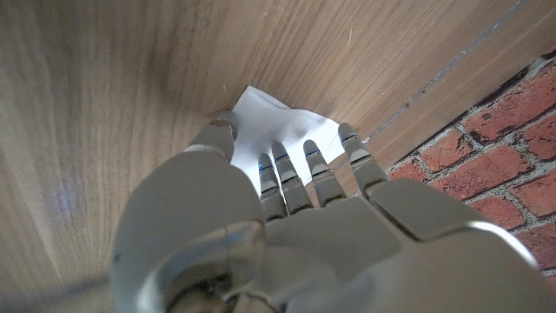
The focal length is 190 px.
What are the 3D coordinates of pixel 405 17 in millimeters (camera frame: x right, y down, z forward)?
(101, -101, 148)

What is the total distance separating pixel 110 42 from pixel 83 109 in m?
0.040

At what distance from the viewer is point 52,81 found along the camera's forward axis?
0.291 ft

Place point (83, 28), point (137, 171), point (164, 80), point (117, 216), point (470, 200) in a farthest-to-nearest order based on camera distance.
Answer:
point (470, 200)
point (117, 216)
point (137, 171)
point (164, 80)
point (83, 28)

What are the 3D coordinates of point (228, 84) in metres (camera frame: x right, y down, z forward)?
(-0.030, -0.047, 0.128)

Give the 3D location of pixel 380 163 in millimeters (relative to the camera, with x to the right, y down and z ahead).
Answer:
(253, 6, 455)

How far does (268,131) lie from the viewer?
172mm

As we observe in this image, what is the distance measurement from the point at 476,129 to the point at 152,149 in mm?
577

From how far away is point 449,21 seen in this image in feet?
0.564

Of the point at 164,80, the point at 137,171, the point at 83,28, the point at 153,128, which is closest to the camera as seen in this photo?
the point at 83,28

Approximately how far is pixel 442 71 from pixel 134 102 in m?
0.320

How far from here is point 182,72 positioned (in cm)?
11.0

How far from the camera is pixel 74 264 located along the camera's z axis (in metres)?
0.225

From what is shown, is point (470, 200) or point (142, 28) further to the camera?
point (470, 200)

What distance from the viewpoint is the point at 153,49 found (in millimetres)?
96

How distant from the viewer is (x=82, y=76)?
0.302 feet

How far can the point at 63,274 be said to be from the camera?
0.764 feet

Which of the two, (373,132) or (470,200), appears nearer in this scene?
(373,132)

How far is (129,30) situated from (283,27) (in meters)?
0.078

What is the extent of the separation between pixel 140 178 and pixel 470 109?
594 millimetres

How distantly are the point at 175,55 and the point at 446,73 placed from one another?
1.008 ft

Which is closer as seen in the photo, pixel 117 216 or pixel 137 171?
pixel 137 171

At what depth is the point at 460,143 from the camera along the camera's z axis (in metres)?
0.421
